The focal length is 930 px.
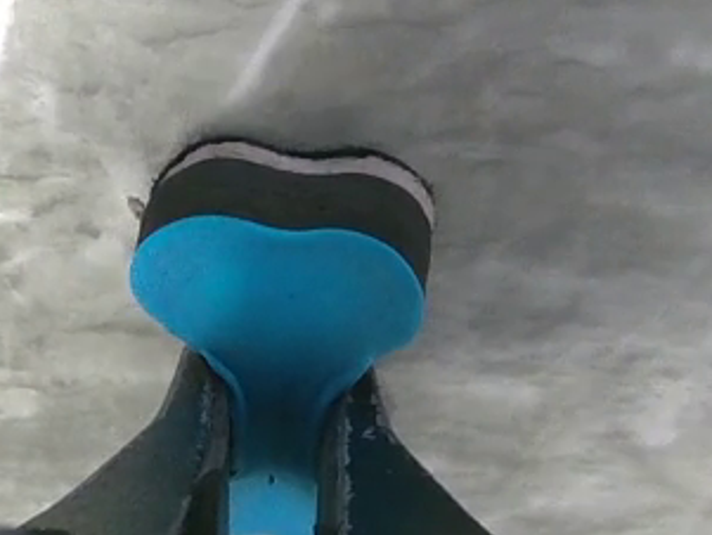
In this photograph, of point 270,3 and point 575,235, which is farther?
point 575,235

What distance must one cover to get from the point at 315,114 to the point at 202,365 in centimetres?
3.7

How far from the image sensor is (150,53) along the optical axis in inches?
4.62

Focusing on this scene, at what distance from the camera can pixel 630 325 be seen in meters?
0.153

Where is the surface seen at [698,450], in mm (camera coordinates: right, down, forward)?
(65, 35, 176)

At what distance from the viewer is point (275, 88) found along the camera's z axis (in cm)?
12.1

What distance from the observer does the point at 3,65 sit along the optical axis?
118 millimetres

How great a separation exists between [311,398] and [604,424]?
0.070 m

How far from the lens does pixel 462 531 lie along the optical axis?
84 mm

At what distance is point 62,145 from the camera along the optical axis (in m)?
0.126

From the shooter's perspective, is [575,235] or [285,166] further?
[575,235]

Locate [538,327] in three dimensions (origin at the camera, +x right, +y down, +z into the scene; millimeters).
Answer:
(30, 10, 153)

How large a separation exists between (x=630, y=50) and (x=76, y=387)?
0.105 m

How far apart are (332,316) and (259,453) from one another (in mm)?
26

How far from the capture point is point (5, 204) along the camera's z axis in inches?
5.23

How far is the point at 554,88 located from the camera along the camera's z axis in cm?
12.2

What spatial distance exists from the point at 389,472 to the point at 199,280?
0.115 ft

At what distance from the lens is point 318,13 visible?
11.4 centimetres

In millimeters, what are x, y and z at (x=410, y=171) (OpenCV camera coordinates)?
(7, -13, 127)
